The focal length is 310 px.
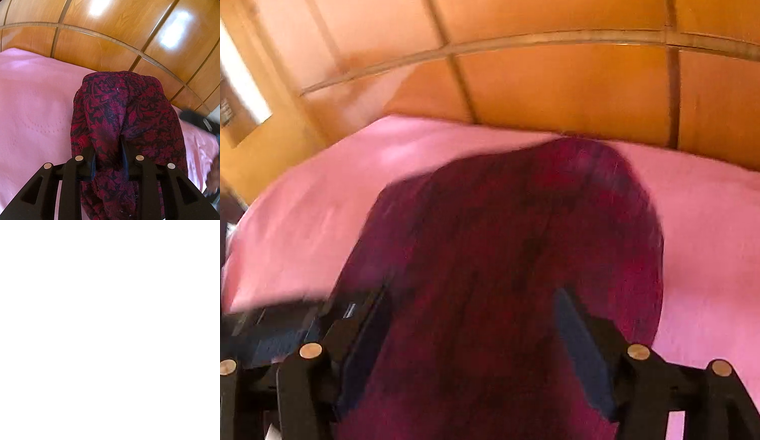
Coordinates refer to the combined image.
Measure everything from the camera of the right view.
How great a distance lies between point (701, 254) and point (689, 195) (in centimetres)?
10.0

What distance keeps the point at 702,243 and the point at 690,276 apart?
0.160ft

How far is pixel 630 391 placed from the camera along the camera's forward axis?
0.065 metres

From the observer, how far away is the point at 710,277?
0.239m

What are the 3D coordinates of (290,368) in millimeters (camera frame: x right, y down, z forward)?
(-51, 38, 61)

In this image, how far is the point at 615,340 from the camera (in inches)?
3.33

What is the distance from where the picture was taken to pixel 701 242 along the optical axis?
273 mm

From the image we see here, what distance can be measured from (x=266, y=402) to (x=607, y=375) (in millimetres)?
93

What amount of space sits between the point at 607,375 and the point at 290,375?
83 millimetres

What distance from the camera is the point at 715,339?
0.194m

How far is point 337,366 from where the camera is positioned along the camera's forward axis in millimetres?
68

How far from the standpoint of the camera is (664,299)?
24.3cm

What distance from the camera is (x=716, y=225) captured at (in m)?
0.281

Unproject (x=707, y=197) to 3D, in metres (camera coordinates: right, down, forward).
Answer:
(0.270, -0.027, 0.317)

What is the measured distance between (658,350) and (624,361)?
18.2 cm

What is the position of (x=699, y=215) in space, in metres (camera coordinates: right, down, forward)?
(0.242, -0.005, 0.300)

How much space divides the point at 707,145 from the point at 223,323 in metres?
0.584

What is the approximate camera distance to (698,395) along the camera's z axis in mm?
61
